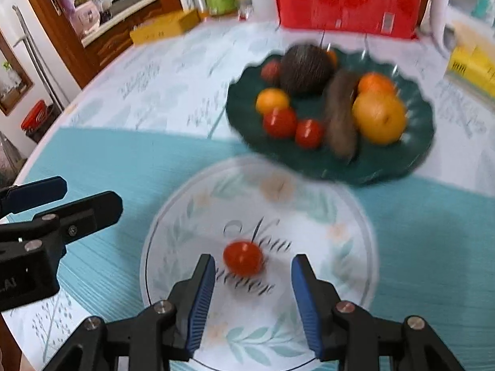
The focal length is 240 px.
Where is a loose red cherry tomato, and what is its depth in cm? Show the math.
Position in the image: (243, 258)
Edges: (222, 259), (264, 259)
Apparent size = 264 - 222 = 42 px
True size: about 3.0 cm
Distance from the camera = focal length * true size / apparent size = 240 * 3.0 / 42 = 17.1 cm
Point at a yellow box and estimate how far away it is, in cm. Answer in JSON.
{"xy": [166, 26], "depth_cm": 47.3}
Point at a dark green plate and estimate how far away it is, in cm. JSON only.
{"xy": [418, 146], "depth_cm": 19.0}
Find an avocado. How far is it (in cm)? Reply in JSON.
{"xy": [306, 69], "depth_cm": 23.0}
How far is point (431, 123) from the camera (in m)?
0.20
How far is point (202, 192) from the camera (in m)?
0.23
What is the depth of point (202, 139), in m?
0.27
